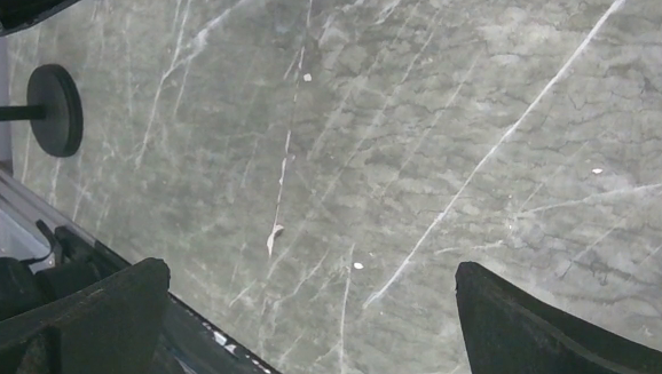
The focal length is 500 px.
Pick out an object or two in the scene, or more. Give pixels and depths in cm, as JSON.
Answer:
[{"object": "black round-based stand", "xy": [54, 109], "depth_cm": 57.6}]

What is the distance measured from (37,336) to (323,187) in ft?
0.97

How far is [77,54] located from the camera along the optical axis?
1.822ft

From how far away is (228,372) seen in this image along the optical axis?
48.0cm

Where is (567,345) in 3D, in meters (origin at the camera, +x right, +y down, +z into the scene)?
(0.039, 0.026, 0.081)

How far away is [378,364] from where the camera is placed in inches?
14.50

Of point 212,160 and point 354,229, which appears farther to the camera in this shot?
point 212,160

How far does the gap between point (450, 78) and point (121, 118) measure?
14.41 inches

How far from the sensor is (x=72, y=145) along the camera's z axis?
0.58 m

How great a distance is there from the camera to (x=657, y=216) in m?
0.25

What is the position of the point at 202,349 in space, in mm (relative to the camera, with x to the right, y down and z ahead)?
(-132, 166, 499)

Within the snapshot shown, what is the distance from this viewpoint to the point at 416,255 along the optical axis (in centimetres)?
33.5

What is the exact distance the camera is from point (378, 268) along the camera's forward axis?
1.166 feet

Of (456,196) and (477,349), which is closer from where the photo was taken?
(477,349)

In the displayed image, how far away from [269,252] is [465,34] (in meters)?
0.23

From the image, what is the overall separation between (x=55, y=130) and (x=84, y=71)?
0.09 metres

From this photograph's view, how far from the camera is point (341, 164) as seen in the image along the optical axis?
1.185 feet

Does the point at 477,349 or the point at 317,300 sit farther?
the point at 317,300
